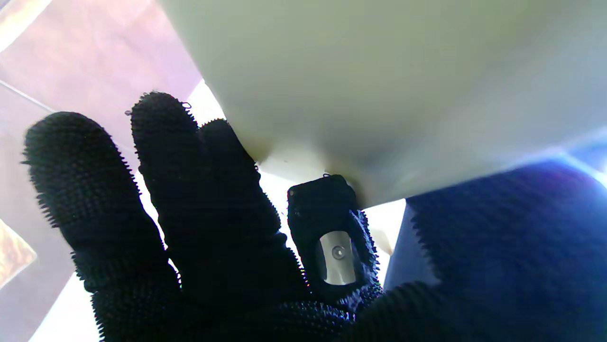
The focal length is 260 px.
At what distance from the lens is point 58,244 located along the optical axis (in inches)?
18.14

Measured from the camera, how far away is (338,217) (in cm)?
8.2

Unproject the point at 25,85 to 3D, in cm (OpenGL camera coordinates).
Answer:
(-45.9, 14.9, -43.4)

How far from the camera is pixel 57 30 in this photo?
45.2cm

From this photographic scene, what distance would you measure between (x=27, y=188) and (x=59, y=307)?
22.0 cm

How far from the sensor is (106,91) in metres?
0.508

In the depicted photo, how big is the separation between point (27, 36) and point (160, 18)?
228 mm

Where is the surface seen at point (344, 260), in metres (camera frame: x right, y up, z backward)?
(0.016, -0.027, -0.081)

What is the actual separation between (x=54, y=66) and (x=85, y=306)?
1.461ft

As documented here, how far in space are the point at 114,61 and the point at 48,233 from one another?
0.342 metres

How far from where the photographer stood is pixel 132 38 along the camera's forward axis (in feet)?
1.718

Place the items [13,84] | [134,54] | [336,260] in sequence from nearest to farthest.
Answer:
[336,260] → [13,84] → [134,54]

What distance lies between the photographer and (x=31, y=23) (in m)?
0.430

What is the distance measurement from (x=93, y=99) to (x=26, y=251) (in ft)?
0.962

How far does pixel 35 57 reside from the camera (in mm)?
439

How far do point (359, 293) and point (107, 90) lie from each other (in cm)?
61.1

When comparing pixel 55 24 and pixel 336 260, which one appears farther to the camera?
pixel 55 24

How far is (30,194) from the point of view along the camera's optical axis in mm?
441

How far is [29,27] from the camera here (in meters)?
0.430

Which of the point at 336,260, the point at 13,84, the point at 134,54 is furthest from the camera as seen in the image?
the point at 134,54

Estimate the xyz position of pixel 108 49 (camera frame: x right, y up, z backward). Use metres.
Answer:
(-0.362, 0.241, -0.502)
